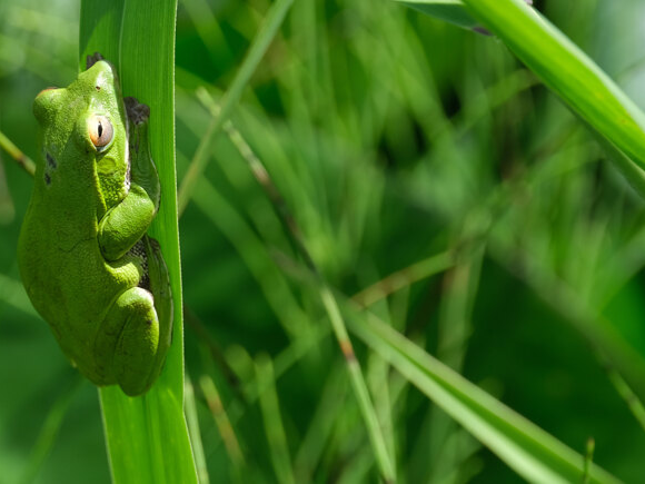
> Please work out how wide the green tree frog @ (97, 233) is. Use millimeters. Roughly is fine. Number only.
16
> how big is the green tree frog @ (97, 233) lengthwise
Use millimeters. Roughly is fine. Number only.
40
